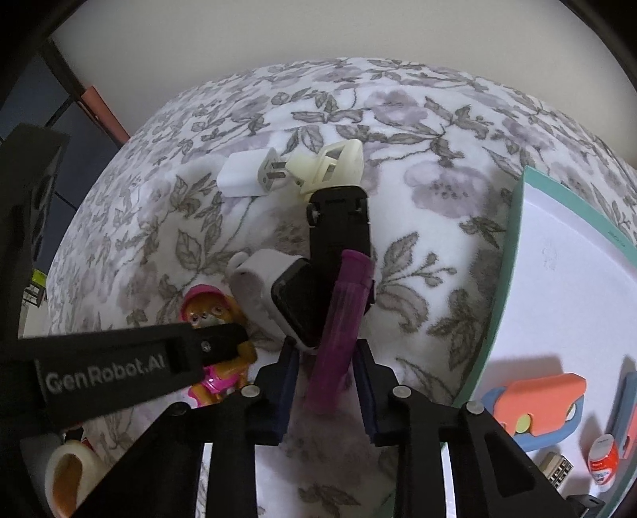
Q1. What's the camera's distance to the purple lighter at pixel x=352, y=286? [cm]
A1. 10.9 centimetres.

Q2. What does the purple lighter at pixel x=352, y=286 measure across? [cm]
A2. 1.6 centimetres.

